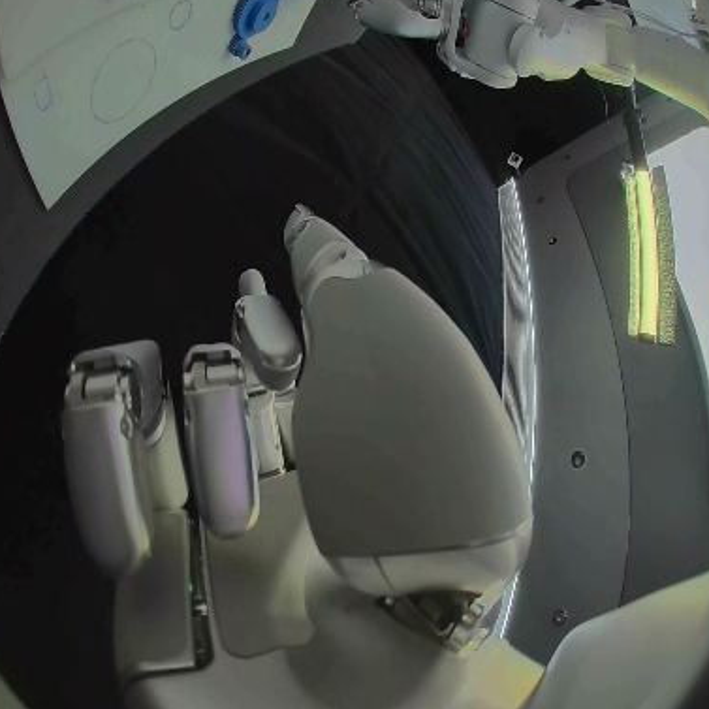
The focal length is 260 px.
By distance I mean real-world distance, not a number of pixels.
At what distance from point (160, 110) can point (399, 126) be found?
5.128 ft

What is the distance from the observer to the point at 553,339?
141.7 centimetres

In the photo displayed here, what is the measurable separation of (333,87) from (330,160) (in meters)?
0.422

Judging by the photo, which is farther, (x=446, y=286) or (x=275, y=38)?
(x=446, y=286)

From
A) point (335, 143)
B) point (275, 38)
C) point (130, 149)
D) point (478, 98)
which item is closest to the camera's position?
point (130, 149)

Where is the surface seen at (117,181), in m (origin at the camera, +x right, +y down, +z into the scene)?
(-0.251, -0.143, 0.167)

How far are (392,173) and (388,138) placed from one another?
222 millimetres

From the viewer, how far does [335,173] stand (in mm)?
878

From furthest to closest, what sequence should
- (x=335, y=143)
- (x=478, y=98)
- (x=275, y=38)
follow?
(x=478, y=98) → (x=335, y=143) → (x=275, y=38)

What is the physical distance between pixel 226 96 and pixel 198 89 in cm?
7.9

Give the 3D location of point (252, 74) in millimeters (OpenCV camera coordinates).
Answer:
(-146, -337, 265)

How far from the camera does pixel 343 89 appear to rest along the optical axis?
98.7 centimetres

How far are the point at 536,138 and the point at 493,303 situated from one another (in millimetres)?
2001

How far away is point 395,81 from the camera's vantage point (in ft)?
4.699

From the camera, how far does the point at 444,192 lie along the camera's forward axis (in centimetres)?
156.3

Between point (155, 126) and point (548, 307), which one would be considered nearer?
point (155, 126)

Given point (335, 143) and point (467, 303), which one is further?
point (467, 303)

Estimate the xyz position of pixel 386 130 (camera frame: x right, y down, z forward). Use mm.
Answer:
(203, -992, 1193)

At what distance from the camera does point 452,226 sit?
1.543 metres

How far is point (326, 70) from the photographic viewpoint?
3.013 ft

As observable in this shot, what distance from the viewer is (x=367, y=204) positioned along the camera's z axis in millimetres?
997

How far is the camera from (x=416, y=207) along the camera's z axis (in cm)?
126.7

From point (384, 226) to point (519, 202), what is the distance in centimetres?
226.2
